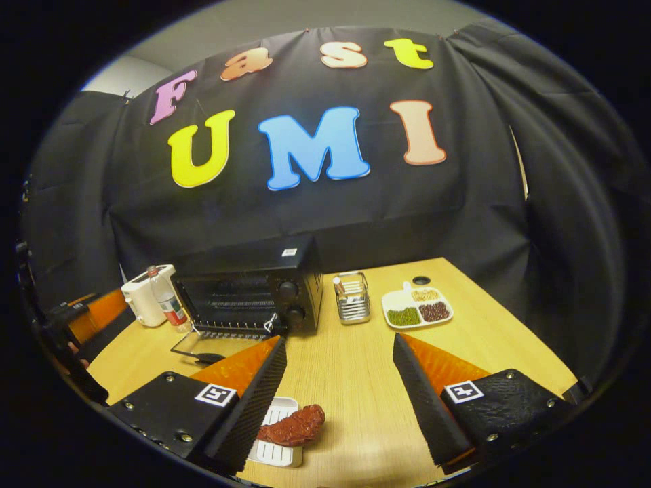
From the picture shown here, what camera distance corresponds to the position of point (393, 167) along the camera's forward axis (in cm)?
63.1

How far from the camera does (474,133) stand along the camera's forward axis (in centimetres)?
54.6

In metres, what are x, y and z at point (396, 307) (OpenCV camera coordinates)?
(0.160, 0.163, 0.456)

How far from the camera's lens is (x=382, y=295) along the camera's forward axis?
54.5cm

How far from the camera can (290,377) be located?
316 mm

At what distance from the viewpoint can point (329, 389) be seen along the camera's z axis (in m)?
0.277

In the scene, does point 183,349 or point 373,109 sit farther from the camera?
point 373,109

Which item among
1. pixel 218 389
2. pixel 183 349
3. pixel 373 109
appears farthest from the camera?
pixel 373 109

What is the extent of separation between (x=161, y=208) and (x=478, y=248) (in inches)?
49.45

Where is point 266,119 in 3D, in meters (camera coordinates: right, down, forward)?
(-0.206, -0.476, 0.605)

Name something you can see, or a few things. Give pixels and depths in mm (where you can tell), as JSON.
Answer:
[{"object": "wooden table", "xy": [485, 339], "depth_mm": 288}, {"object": "white tray", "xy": [276, 453]}, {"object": "toaster", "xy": [140, 298]}, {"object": "food", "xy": [296, 425]}]

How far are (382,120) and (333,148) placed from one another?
0.645ft

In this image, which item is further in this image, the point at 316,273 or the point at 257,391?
the point at 316,273

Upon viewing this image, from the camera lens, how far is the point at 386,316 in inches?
16.97

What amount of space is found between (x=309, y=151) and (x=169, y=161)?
57.3cm

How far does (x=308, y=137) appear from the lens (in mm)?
623

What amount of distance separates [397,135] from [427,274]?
1.681 ft

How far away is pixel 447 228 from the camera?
66.8 cm
